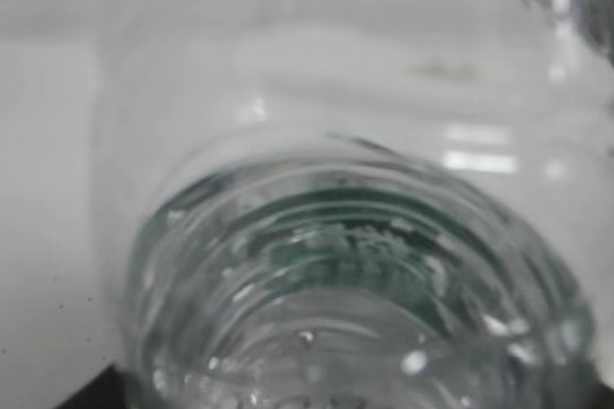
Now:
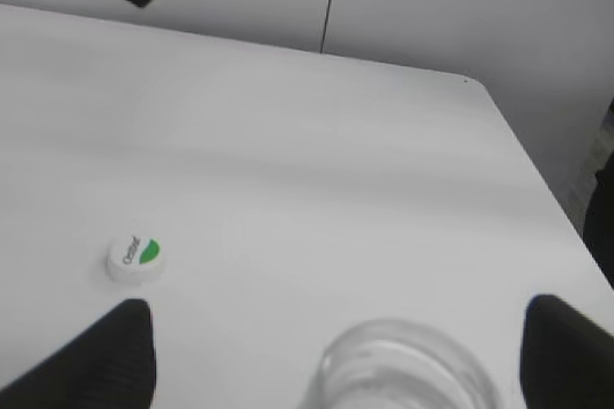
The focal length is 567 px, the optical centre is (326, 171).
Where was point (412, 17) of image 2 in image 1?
out of view
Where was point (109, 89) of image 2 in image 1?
out of view
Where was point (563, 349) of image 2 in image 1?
on the gripper
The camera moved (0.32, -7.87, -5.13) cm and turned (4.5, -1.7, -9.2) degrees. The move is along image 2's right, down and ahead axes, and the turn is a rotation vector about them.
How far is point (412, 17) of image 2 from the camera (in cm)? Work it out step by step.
In image 1: out of view, so can't triangulate
Estimated depth ≈ 69.1 cm
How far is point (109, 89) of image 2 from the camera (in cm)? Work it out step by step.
In image 1: out of view, so can't triangulate
Estimated depth ≈ 49.9 cm
